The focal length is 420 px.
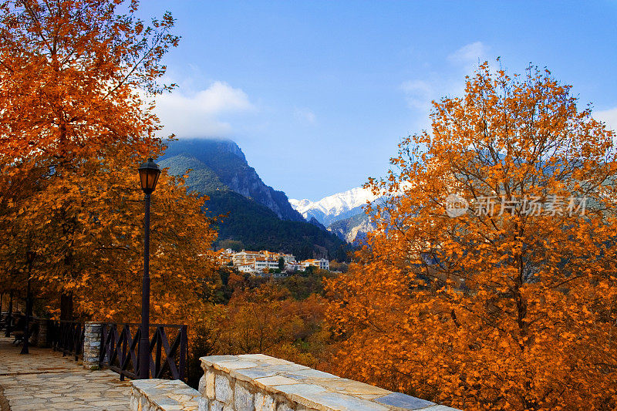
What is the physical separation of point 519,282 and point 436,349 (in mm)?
2459

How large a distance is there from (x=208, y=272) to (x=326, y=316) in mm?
3788

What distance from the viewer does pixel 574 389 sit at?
8898 millimetres

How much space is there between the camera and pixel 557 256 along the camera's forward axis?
30.7 feet

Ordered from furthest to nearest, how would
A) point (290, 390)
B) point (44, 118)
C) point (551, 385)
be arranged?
1. point (44, 118)
2. point (551, 385)
3. point (290, 390)

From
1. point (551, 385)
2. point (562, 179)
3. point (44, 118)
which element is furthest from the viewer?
point (44, 118)

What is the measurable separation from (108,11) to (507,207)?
48.3ft

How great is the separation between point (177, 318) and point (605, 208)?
11.4 metres

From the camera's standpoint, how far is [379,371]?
10.1 metres

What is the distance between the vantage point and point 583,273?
9289mm

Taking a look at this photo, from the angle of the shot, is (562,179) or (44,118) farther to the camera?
(44,118)

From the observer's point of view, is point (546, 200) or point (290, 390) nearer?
point (290, 390)

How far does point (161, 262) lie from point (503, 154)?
9.66 metres

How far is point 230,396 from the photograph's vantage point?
3854 millimetres

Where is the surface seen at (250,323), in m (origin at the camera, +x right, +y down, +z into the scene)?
(-3.47, 7.03, 25.08)

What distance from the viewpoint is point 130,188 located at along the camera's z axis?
11.7 metres

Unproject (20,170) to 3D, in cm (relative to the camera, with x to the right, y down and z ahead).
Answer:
(-887, -107, 1296)

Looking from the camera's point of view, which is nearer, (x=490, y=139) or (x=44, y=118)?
(x=490, y=139)

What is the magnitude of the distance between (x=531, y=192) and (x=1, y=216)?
50.1ft

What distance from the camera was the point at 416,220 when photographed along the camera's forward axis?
36.4 feet

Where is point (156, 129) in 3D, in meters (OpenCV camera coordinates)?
(-5.57, -2.81, 15.47)

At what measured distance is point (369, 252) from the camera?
12.5 m

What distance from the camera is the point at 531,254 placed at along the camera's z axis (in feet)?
32.5
